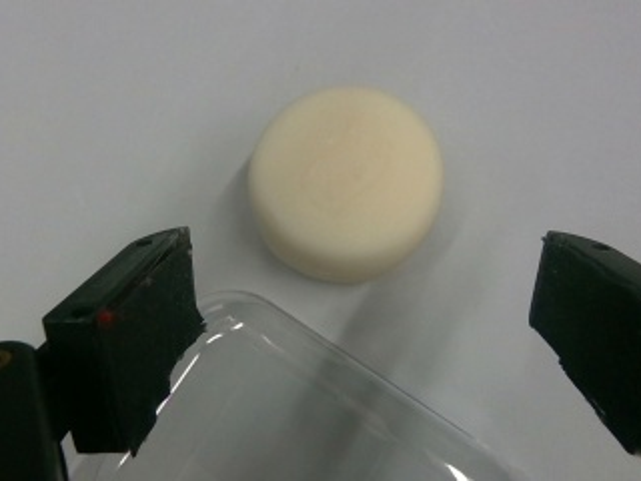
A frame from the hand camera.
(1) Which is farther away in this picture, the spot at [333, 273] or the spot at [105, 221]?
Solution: the spot at [105, 221]
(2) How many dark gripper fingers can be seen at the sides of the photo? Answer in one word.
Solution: Two
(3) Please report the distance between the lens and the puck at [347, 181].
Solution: 13.8 cm
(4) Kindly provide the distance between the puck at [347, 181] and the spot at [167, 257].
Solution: 6.8 cm
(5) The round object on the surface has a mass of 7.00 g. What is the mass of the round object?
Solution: The round object has a mass of 7.00 g.
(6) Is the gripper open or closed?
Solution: It is open
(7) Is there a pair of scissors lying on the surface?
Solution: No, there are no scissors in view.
